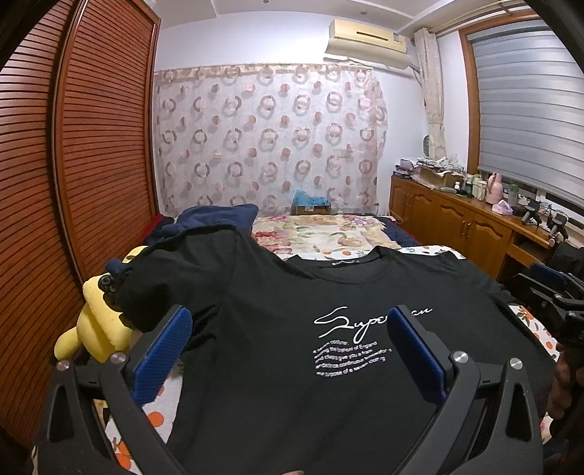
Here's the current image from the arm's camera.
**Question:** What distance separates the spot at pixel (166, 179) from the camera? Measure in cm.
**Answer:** It's 200.0 centimetres away.

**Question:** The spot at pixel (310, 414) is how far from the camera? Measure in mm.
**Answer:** It's about 177 millimetres away.

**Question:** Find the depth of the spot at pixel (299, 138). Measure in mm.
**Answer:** About 2035 millimetres.

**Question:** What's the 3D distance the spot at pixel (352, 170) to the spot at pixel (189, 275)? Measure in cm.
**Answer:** About 216.6 centimetres.

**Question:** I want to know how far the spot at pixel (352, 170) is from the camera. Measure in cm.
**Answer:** Maybe 217.0 centimetres.

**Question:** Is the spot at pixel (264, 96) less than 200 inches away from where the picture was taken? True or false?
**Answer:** True.

